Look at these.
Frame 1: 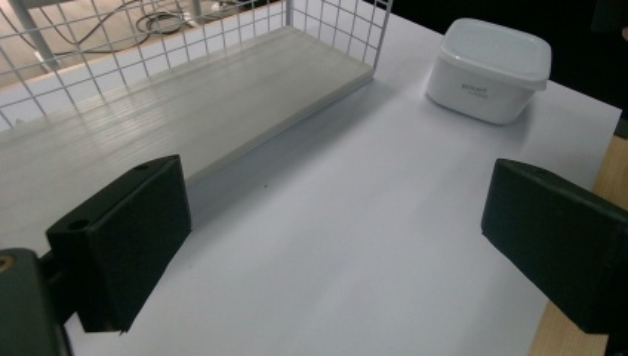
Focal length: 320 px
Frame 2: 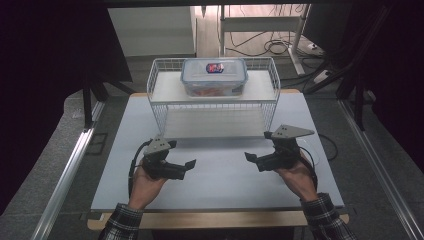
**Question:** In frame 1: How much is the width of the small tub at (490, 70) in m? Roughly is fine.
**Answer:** The real-world width of the small tub at (490, 70) is close to 0.11 m.

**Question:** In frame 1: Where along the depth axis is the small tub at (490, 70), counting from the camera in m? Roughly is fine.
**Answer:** The range from the camera to the small tub at (490, 70) is 0.33 m.

